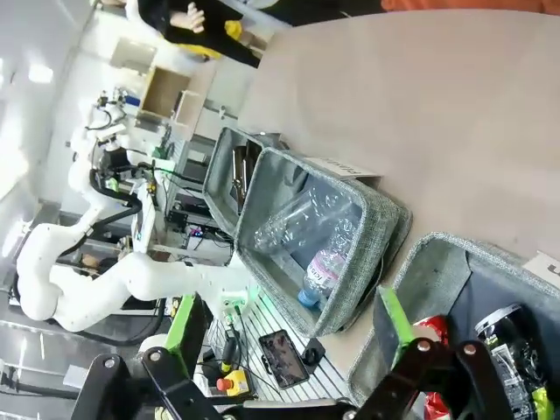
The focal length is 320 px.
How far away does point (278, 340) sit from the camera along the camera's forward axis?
0.70 meters

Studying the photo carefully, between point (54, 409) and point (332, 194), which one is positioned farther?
point (54, 409)

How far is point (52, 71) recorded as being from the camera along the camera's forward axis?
336.5 centimetres

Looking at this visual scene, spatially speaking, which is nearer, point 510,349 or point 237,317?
point 510,349

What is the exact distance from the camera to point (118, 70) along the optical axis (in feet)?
14.40

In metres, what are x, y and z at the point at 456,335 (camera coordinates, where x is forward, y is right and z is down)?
(0.310, 0.203, 0.138)

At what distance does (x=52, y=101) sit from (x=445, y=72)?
205.42 inches

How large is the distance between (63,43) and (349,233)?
16.509ft

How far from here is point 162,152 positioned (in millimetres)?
2459

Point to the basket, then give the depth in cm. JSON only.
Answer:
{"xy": [437, 249], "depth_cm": 31.3}

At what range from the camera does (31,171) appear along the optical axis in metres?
3.64

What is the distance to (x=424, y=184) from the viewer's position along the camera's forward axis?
0.40 m

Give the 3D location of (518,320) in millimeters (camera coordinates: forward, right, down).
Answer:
(235, 232, 102)

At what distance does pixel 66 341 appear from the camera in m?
2.78

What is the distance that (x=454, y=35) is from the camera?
0.37 metres

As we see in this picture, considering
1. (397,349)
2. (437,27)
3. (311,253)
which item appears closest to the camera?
(397,349)

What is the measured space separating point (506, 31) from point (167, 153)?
2.46 metres

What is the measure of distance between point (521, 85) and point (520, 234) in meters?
0.18
